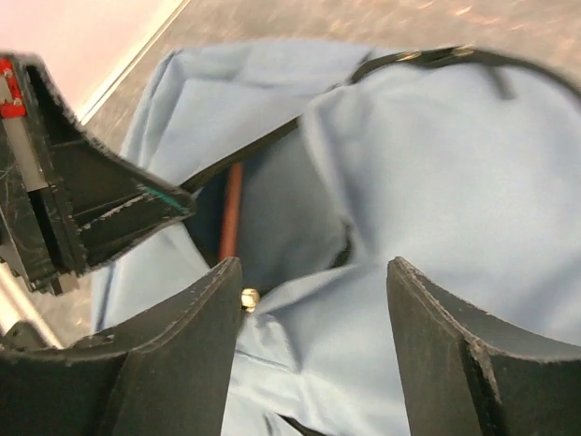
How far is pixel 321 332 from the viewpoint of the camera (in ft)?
0.930

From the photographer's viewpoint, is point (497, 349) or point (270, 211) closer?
point (497, 349)

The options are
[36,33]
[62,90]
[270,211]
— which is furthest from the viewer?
[62,90]

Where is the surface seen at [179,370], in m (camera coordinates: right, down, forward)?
(-0.022, 0.031, 0.083)

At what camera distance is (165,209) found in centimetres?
24.6

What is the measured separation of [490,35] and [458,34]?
3.1cm

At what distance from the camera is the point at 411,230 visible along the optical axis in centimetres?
28.7

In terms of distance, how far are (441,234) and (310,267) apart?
10.2cm

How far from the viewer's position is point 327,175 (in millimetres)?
306

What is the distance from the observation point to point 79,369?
5.0 cm

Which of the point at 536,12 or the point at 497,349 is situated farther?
the point at 536,12

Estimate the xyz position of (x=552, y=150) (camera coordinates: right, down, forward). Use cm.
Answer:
(17.2, -4.5, 25.3)

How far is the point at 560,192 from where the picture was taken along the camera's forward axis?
247 mm

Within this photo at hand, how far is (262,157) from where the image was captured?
350 millimetres

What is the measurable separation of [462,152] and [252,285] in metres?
0.192

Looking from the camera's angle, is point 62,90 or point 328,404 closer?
point 328,404

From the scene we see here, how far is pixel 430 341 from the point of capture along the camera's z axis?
0.089 meters

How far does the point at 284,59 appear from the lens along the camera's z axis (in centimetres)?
38.1

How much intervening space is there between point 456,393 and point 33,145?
17.5 cm

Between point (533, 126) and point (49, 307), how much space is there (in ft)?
1.689

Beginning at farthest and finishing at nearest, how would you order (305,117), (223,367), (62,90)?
(62,90) > (305,117) > (223,367)

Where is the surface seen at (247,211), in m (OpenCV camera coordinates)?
(-0.037, -0.005, 0.353)

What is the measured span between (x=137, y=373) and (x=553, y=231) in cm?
26.5
